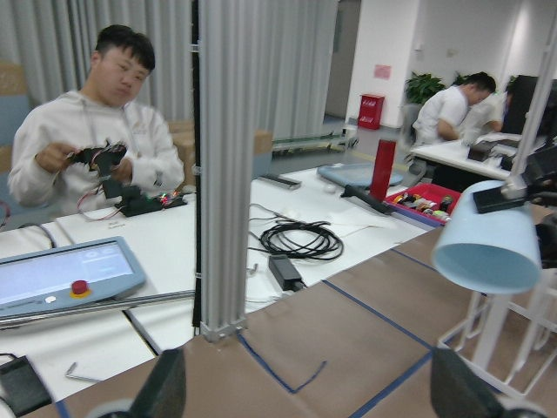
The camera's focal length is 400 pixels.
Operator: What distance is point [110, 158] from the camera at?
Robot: roughly 1.079 m
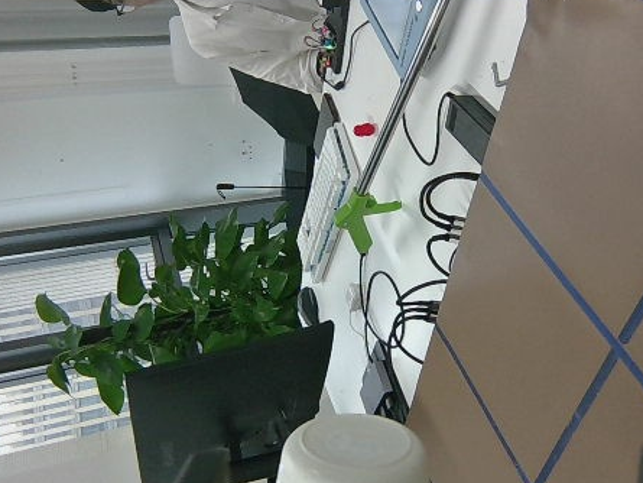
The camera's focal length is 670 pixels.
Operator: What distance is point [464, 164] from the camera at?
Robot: roughly 0.859 m
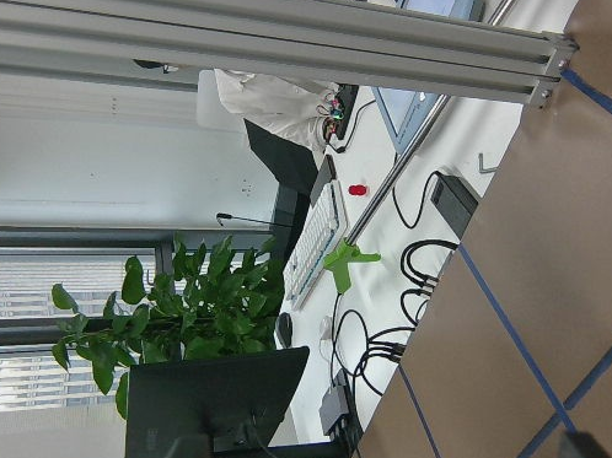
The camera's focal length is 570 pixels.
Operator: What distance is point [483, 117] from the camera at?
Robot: roughly 0.778 m
